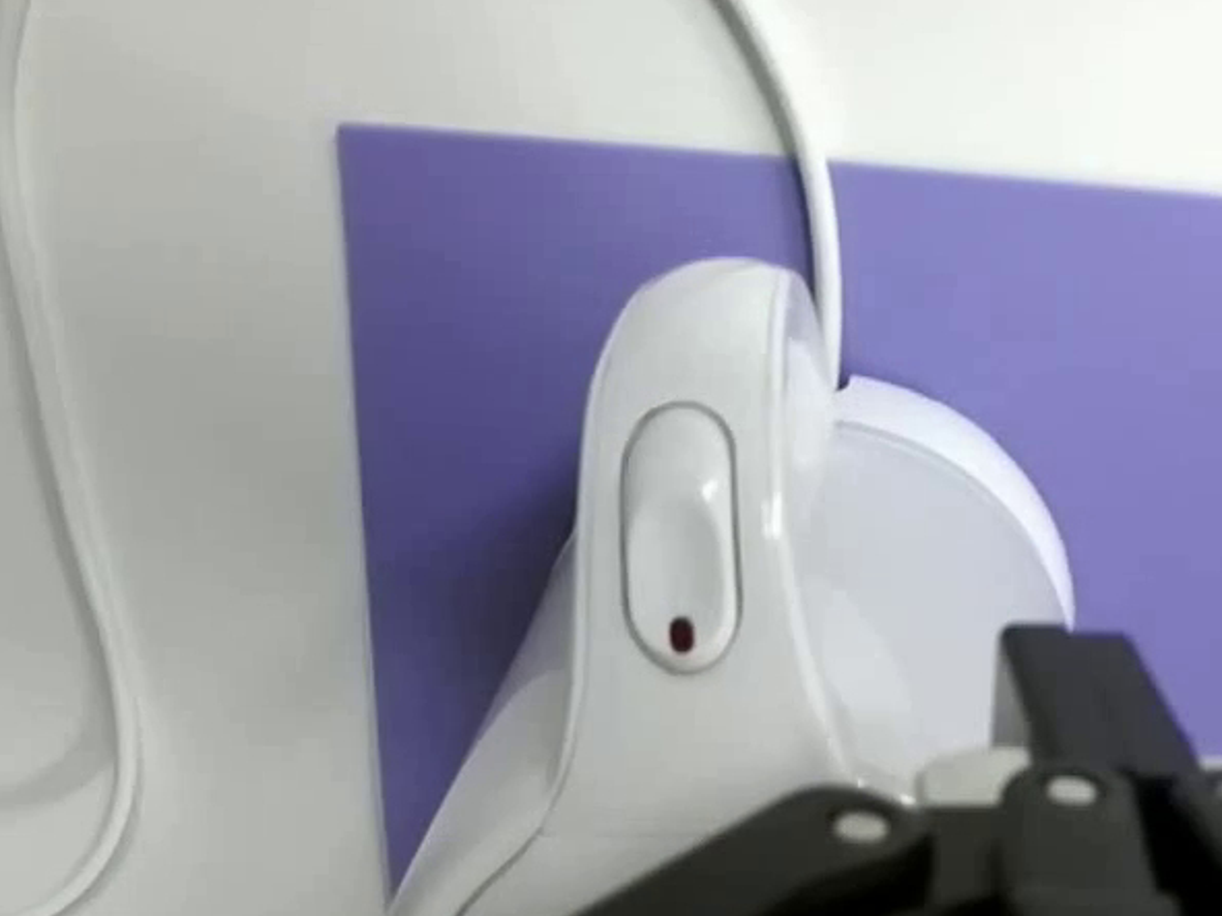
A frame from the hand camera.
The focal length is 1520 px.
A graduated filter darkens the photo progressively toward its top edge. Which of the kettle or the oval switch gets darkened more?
The oval switch
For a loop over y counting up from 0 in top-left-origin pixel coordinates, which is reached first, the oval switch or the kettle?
The oval switch
